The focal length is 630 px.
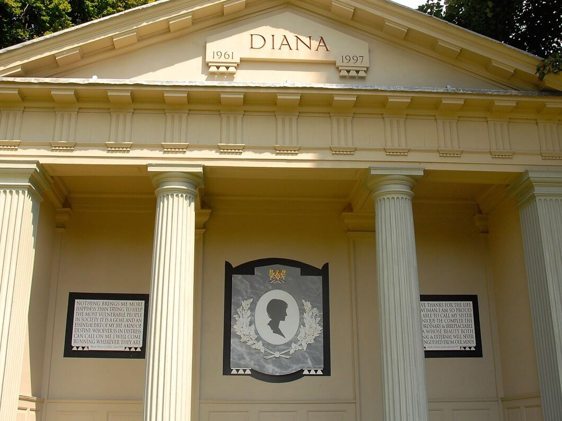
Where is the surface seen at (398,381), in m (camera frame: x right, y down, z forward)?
(1.69, 2.46, 9.12)

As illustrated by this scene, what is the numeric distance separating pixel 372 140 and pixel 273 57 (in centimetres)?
222

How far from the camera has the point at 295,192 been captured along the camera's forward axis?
41.8ft

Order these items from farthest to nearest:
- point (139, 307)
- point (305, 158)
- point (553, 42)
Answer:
point (553, 42) > point (139, 307) > point (305, 158)

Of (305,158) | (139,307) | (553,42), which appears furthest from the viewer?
(553,42)

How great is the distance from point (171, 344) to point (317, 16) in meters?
6.13

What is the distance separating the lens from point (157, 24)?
10.5m

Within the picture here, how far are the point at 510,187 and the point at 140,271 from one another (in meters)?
7.05

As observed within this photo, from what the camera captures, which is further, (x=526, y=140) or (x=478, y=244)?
(x=478, y=244)

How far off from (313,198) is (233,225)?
1.73 metres

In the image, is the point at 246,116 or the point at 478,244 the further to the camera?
the point at 478,244

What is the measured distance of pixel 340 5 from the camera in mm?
10767

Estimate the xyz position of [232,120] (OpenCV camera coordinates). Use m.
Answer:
(-0.79, -1.45, 10.26)

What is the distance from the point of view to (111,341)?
11.9m

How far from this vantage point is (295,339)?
12.2 m

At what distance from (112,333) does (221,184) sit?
350 centimetres

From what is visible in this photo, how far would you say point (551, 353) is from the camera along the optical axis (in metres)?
9.65

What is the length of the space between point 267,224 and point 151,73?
398 cm

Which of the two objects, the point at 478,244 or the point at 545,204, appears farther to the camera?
the point at 478,244

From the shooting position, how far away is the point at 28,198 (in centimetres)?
982

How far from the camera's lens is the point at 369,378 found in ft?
39.4

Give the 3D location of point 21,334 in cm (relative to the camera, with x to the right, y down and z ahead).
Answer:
(-389, 187, 947)

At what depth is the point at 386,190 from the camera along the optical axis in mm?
10132
